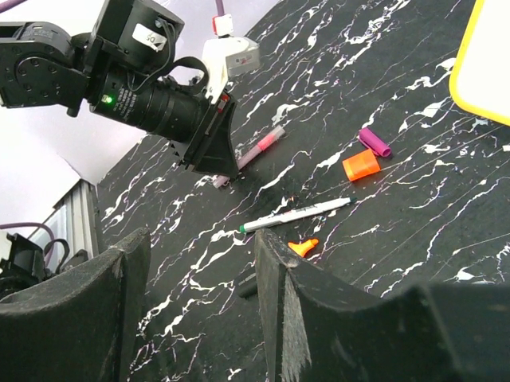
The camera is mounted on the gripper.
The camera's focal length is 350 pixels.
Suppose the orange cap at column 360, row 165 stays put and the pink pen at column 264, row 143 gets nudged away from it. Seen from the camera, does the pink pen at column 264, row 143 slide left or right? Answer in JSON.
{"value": "left"}
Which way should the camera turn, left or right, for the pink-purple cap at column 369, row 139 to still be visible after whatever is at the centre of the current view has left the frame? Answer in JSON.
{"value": "right"}
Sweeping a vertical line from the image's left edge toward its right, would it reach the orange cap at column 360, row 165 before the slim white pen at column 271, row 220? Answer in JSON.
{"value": "no"}
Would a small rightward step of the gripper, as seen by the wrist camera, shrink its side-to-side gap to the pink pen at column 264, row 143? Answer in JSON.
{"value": "yes"}
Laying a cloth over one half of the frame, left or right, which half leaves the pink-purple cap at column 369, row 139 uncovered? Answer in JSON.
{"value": "left"}
